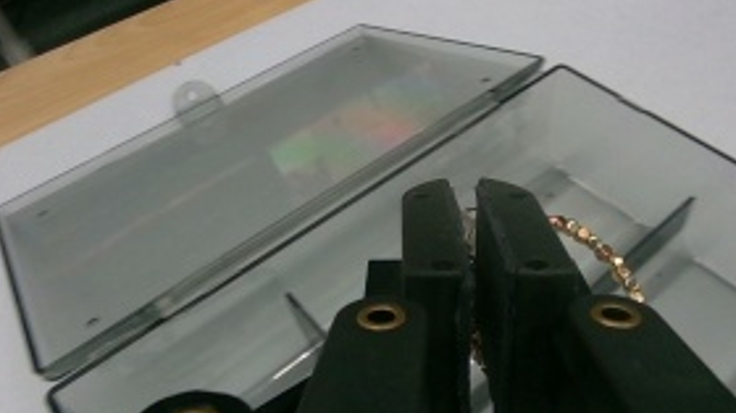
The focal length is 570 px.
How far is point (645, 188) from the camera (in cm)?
19.9
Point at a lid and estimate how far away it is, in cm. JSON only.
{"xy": [143, 227], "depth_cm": 21.9}
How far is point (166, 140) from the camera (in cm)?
24.9
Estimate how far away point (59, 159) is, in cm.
24.7
